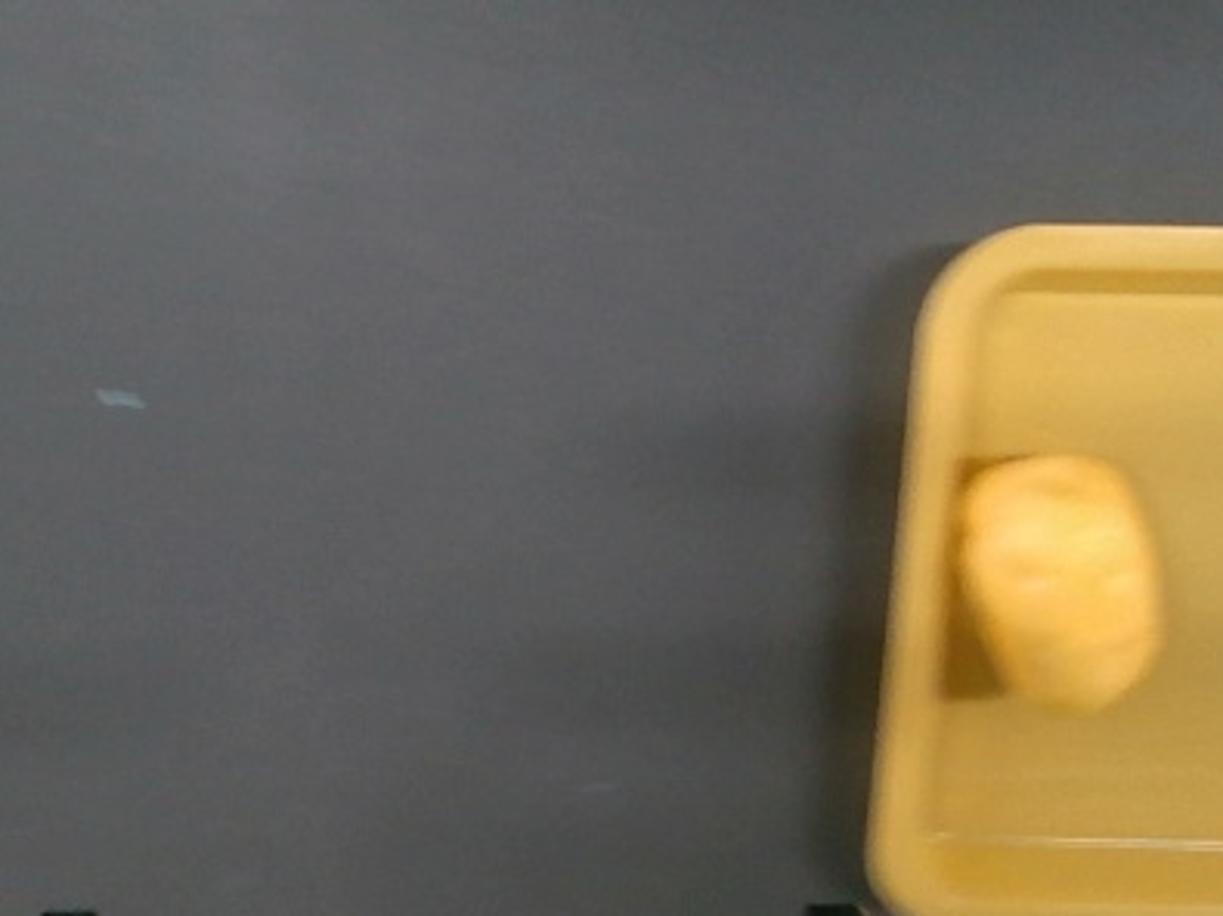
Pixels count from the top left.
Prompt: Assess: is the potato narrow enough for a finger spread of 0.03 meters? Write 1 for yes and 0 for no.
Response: 0

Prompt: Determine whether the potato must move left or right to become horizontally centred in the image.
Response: left

